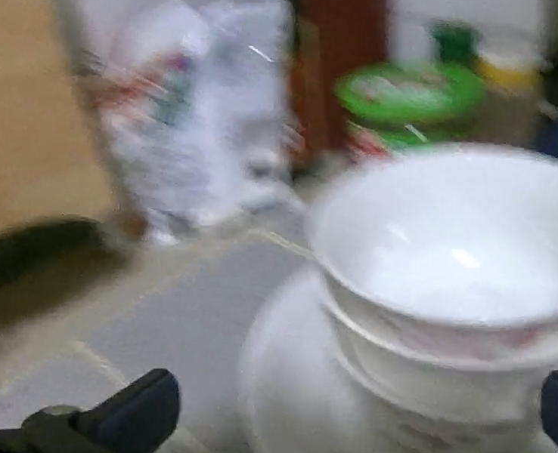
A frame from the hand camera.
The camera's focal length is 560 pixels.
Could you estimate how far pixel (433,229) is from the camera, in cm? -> 21.7 cm.
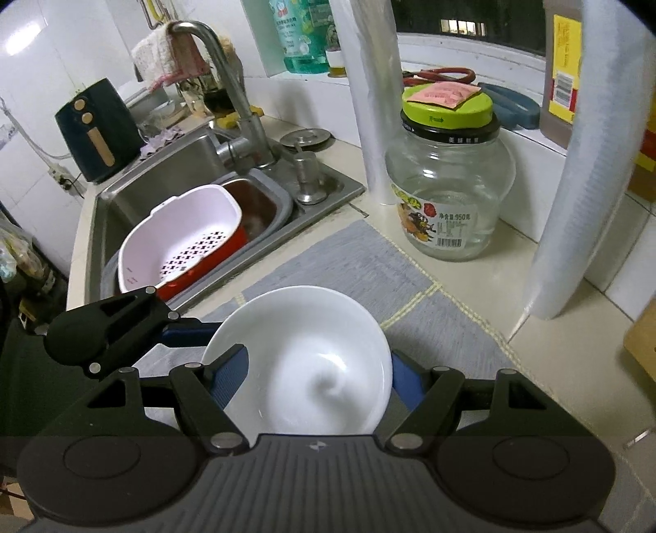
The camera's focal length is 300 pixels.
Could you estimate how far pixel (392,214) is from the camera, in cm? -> 33.4 cm.
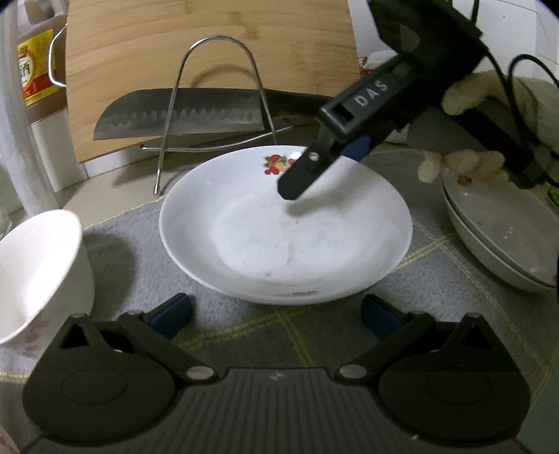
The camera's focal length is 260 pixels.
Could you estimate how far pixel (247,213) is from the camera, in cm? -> 21.6 cm.
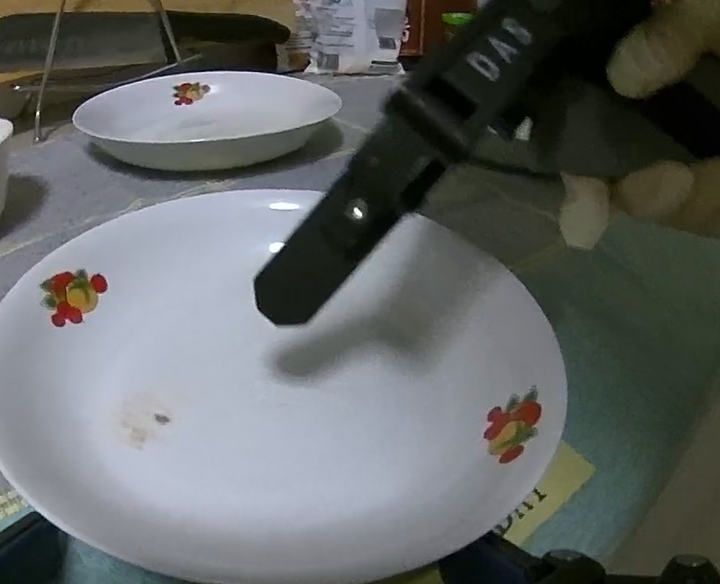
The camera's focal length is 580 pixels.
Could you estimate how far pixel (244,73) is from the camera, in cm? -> 44.8 cm.
